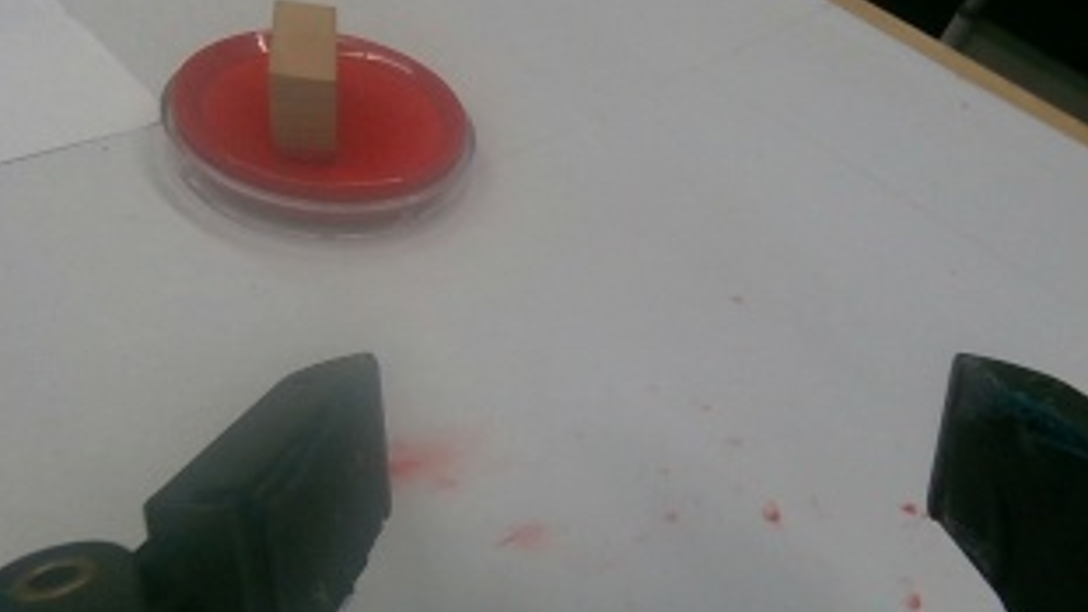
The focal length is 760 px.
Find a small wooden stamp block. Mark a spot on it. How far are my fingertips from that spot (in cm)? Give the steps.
Where the fingertips would meet: pixel (660, 421), depth ~ 11.2 cm
Small wooden stamp block: pixel (302, 75), depth ~ 17.1 cm
Ahead = object depth - fingertip depth = 17.1 - 11.2 = 5.9 cm
Right of the fingertips ~ -7.6 cm
Down from the fingertips ~ -7.5 cm
Total distance = sqrt(ahead**2 + right**2 + down**2) = sqrt(5.9**2 + (-7.6)**2 + (-7.5)**2) = 12.2 cm
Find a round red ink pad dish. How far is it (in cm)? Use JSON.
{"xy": [386, 131], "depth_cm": 20.5}
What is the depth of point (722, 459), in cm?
18.4
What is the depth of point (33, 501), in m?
0.133
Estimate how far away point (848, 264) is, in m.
0.253
